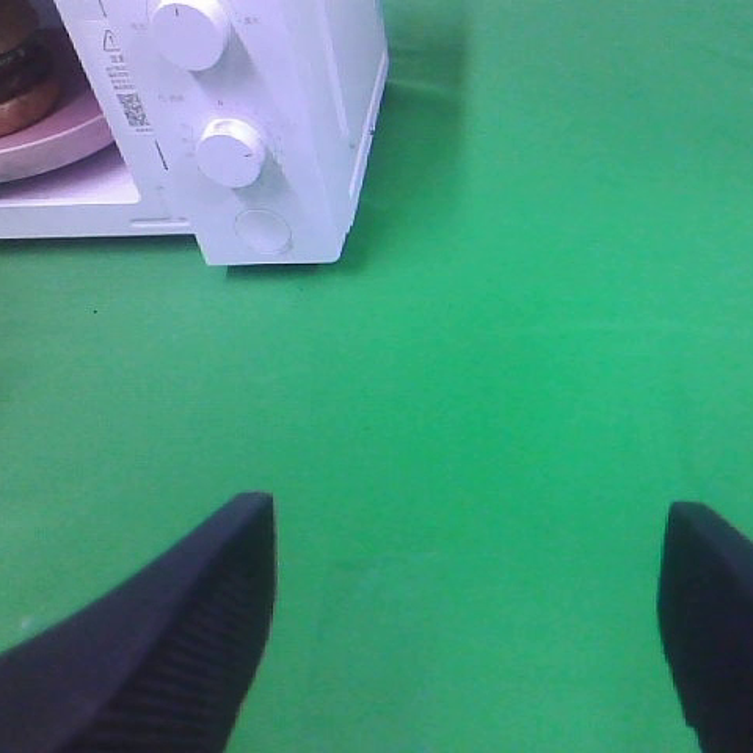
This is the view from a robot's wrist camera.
(1) The round white dial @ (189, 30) sits toward which compass direction, east or west, if this photo was taken with the camera level and looking north?
Solution: west
(2) If a horizontal line swept down the image from its top edge, which would it touch first, the round white dial or the round flush button @ (265, 234)?
Solution: the round white dial
(3) If the image is covered over from the top downward, is the round white dial hidden before the round flush button @ (265, 234)?
Solution: yes
(4) Is it false that the round white dial sits right of the photo's centre?
Solution: yes
